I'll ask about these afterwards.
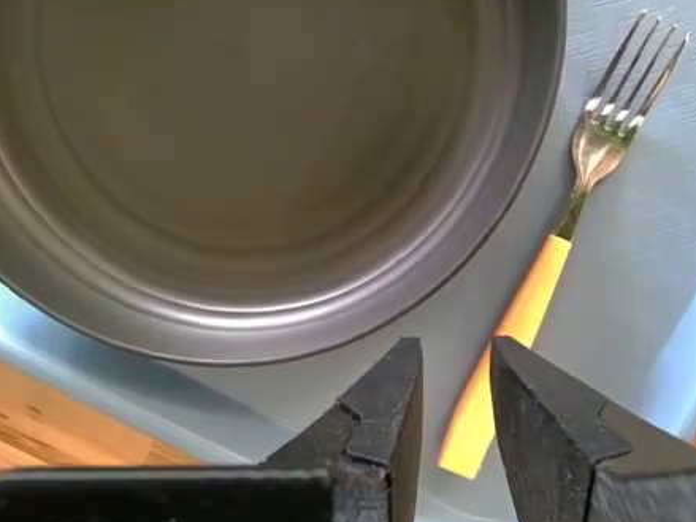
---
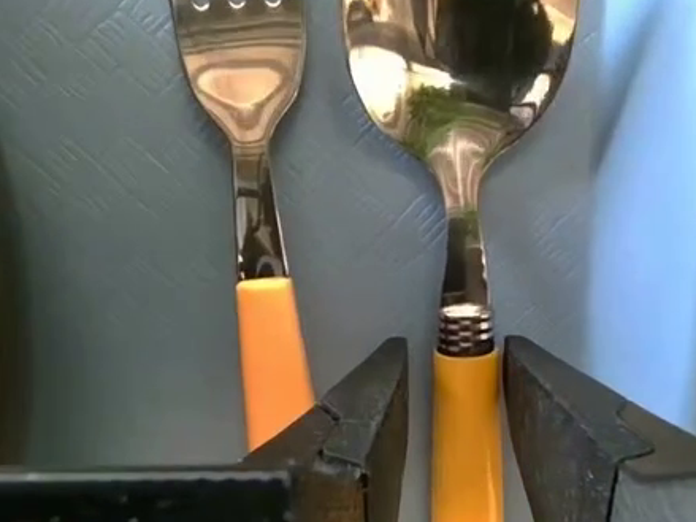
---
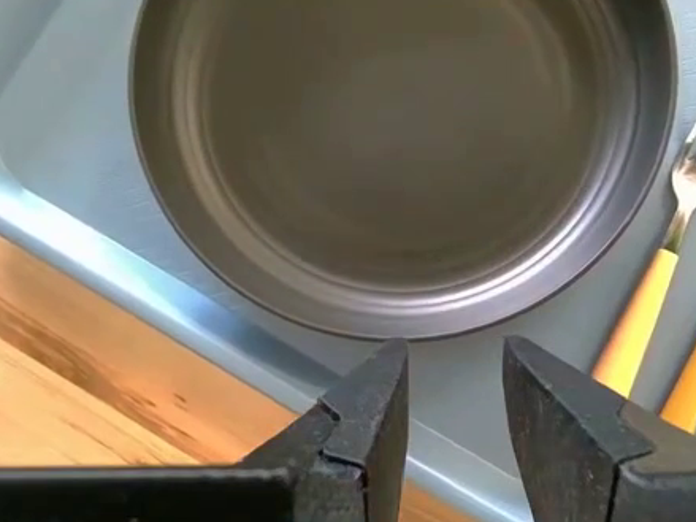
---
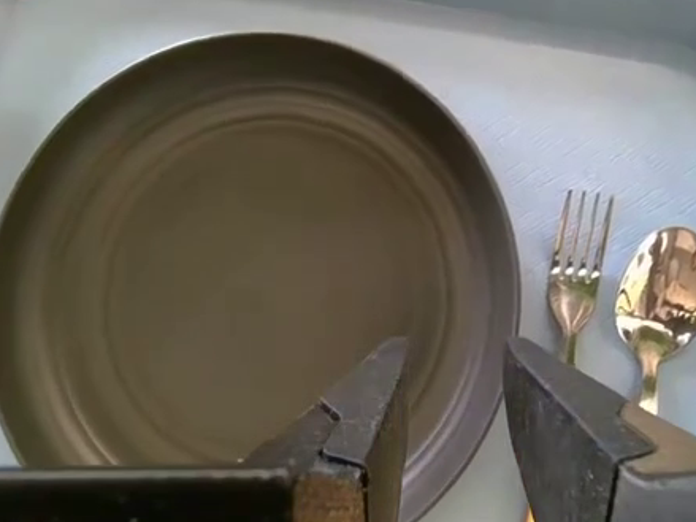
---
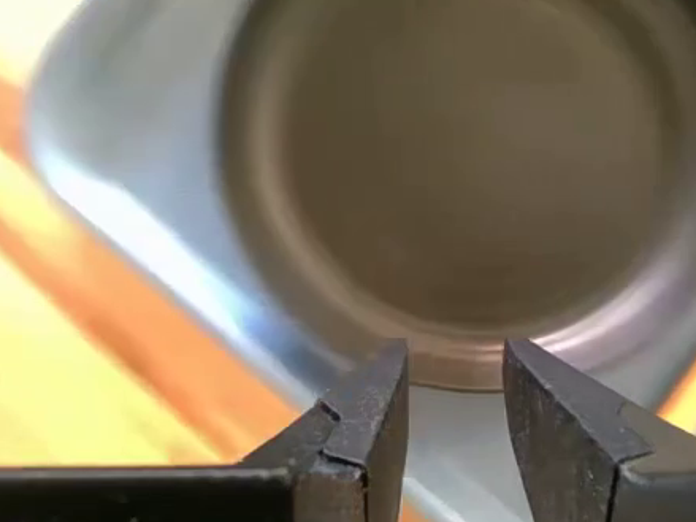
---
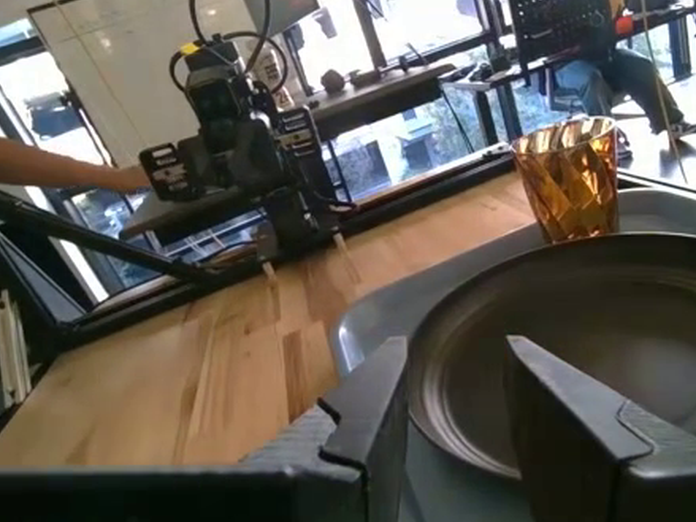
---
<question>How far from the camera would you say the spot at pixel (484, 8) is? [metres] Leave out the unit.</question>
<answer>3.362</answer>
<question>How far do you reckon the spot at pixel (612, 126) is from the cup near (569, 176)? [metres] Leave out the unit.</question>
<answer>0.055</answer>
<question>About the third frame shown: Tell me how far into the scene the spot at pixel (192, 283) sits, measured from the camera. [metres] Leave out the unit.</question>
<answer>0.277</answer>
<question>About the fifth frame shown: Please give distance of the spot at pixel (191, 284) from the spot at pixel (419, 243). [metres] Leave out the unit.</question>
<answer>0.118</answer>
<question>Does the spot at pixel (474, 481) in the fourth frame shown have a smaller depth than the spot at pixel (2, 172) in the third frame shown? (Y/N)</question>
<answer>Y</answer>
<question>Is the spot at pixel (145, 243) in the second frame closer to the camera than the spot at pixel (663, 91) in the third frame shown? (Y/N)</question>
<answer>Y</answer>
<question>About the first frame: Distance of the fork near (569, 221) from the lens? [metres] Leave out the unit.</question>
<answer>0.210</answer>
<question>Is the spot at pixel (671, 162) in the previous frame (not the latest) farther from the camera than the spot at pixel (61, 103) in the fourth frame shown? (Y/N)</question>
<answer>N</answer>
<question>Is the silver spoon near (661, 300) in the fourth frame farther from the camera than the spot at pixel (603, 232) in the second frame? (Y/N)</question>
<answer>Y</answer>
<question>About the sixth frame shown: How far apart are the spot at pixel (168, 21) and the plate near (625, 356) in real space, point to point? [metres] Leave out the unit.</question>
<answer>3.266</answer>
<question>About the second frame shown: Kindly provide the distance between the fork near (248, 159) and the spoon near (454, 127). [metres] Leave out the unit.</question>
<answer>0.040</answer>
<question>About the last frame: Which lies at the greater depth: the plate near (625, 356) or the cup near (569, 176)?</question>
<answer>cup</answer>
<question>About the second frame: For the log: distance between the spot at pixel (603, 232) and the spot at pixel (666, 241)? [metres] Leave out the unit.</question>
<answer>0.014</answer>
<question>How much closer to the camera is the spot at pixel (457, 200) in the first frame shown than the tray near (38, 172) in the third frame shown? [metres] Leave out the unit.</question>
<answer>0.095</answer>
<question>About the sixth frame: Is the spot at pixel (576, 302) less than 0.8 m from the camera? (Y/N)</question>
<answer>Y</answer>
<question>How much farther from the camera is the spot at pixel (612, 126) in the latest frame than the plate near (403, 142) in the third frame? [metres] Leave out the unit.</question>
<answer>0.154</answer>
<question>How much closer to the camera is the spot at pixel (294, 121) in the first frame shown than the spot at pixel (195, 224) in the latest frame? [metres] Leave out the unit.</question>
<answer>0.864</answer>
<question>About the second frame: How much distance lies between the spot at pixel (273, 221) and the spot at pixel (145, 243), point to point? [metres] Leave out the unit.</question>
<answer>0.029</answer>
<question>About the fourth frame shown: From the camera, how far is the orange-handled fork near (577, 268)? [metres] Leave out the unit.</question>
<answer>0.244</answer>
